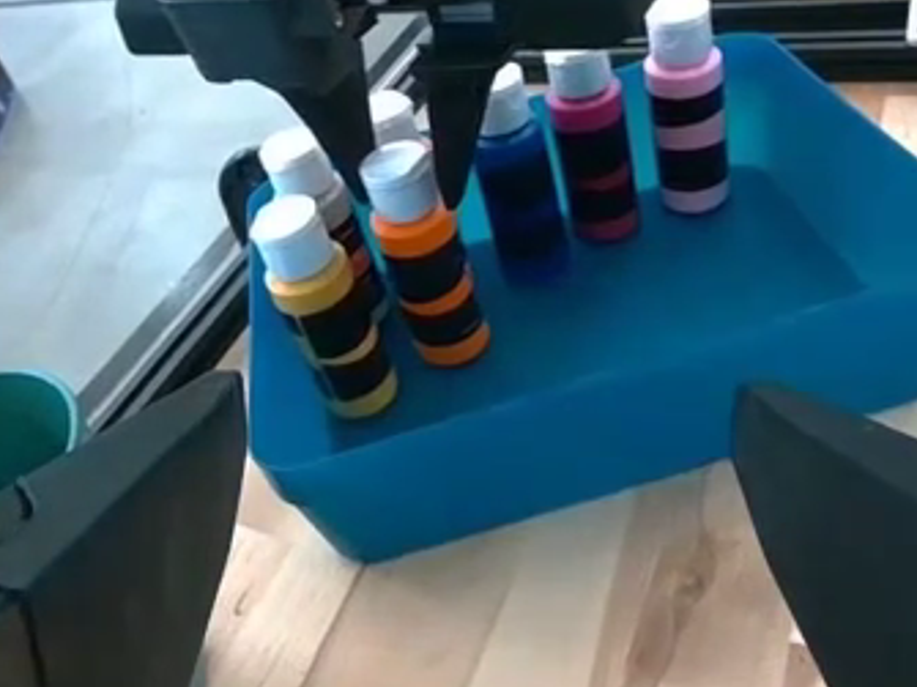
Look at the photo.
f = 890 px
Question: To get to the blue tray at (526, 414), must the white cap at (288, 234) move right or left in the picture?
Answer: right

Question: With the small purple bottle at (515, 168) as the goal, is the required motion of the white cap at (288, 234) to the left or to the right in the image?
Answer: right

Question: Would going 35 centimeters forward take the gripper's fingertips beyond the white cap at (288, 234)? Return a boolean.
Answer: True

Question: Assess: does a 30 centimeters forward motion of the gripper take the fingertips past the blue tray at (526, 414)? Return a boolean.
Answer: True

